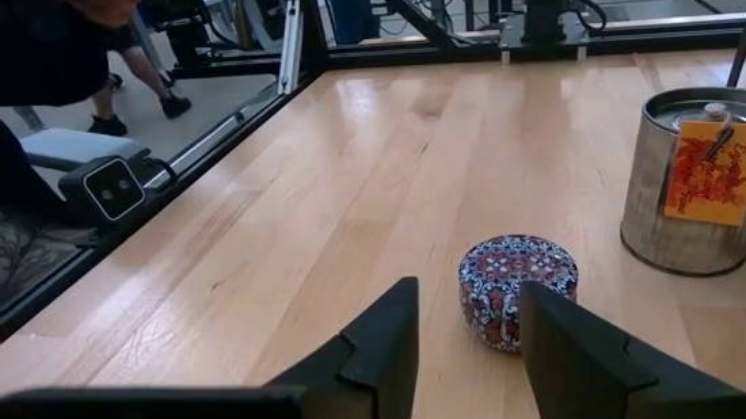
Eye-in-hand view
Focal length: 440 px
**Left or right of the claw is the purple patterned round tin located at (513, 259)?**
My answer: right.

**gripper pushed 2 inches where it points... still short of the purple patterned round tin? Reply YES or NO.**
YES.

